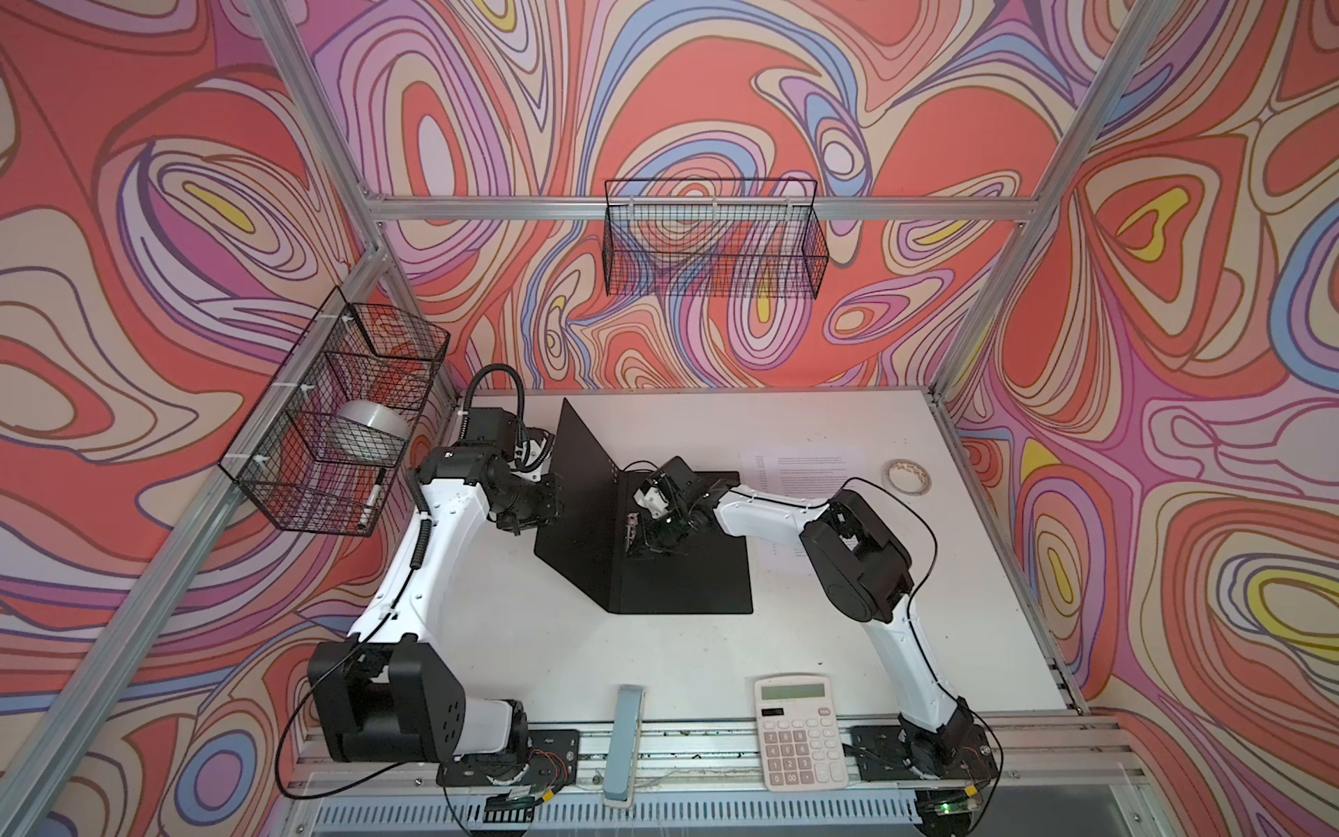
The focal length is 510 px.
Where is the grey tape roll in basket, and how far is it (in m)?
(363, 427), 0.706 m
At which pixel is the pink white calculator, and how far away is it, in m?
(803, 748), 0.738 m
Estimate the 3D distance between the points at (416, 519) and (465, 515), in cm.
4.5
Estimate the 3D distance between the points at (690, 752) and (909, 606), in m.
0.41
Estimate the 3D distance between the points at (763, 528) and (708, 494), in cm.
12.3
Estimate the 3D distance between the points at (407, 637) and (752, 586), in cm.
62.6
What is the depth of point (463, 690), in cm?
47.8
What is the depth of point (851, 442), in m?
1.14
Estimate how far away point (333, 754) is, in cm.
42.3
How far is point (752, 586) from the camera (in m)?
0.92
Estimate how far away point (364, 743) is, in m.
0.42
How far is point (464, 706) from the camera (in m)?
0.48
